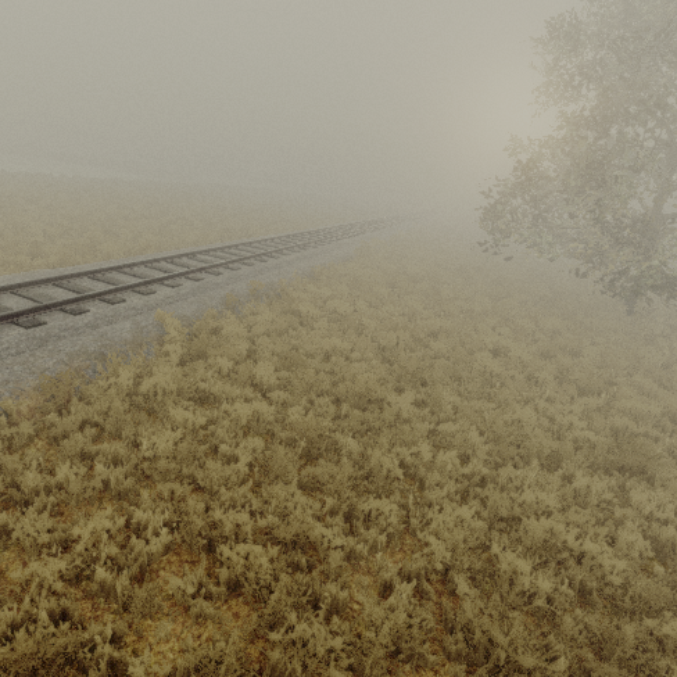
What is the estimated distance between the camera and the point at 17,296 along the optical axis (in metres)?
9.44

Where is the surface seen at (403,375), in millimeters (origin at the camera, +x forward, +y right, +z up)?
(10255, 1398, -779)

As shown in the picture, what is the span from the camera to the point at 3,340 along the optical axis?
7499mm

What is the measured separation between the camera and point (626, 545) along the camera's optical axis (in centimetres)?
633

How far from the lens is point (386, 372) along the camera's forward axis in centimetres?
1009

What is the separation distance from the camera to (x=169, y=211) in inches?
1076

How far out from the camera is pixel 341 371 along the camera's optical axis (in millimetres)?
9658

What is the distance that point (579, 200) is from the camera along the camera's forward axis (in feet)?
54.6

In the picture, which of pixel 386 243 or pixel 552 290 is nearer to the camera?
pixel 552 290

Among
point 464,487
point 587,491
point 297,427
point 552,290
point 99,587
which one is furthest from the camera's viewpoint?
point 552,290

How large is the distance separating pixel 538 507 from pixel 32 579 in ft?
20.3

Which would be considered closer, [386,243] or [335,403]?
[335,403]

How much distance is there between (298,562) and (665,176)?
1694 centimetres

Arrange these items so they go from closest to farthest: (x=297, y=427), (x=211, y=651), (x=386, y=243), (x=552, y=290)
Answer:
(x=211, y=651), (x=297, y=427), (x=552, y=290), (x=386, y=243)

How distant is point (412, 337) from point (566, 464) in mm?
5515

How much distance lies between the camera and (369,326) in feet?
42.7

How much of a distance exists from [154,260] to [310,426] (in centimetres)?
953

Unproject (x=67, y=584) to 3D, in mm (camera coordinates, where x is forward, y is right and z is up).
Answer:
(4610, -2826, -2535)

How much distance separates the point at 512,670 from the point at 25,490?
5.54 m

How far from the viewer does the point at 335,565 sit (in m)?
5.12

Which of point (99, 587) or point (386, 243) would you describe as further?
point (386, 243)

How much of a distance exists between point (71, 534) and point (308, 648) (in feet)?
9.46
